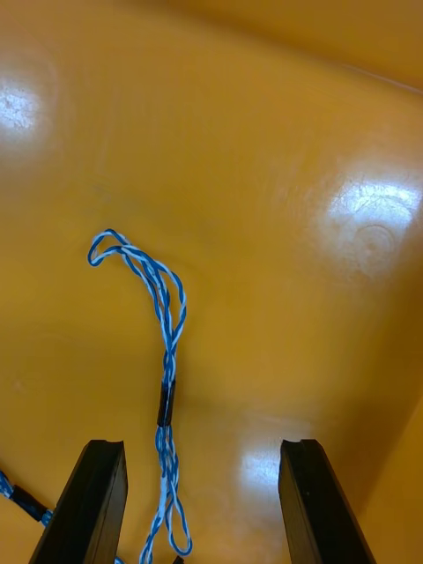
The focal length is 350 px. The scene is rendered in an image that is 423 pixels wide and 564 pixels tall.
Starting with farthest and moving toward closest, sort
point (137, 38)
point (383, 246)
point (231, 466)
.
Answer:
1. point (231, 466)
2. point (383, 246)
3. point (137, 38)

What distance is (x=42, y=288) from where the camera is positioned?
12.8 centimetres

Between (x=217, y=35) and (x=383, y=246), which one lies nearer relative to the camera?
(x=217, y=35)

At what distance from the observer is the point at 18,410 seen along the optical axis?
14.0 centimetres

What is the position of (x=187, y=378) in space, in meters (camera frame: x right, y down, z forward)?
(-0.007, 0.039, 0.141)

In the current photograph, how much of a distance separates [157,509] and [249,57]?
0.186 metres

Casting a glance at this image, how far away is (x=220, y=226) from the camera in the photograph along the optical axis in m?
0.127

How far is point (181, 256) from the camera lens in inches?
5.06

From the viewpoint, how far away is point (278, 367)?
0.142 meters

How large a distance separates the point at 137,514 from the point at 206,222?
0.135 m

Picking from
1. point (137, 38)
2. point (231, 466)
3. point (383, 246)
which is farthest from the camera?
point (231, 466)

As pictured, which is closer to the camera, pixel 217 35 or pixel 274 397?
pixel 217 35

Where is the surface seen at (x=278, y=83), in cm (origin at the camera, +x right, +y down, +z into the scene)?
(2.5, -6.7, 11.6)

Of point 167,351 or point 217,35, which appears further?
point 167,351

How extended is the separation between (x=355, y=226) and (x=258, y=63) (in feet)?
0.217

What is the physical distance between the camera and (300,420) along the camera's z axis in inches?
5.85

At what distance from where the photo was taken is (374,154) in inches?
4.85

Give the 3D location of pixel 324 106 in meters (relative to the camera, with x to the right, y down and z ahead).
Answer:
(0.041, -0.060, 0.118)

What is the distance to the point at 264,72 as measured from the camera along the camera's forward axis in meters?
0.115

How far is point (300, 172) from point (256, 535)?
0.165 m

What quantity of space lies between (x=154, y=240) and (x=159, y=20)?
0.230 ft

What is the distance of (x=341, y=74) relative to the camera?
0.380 ft
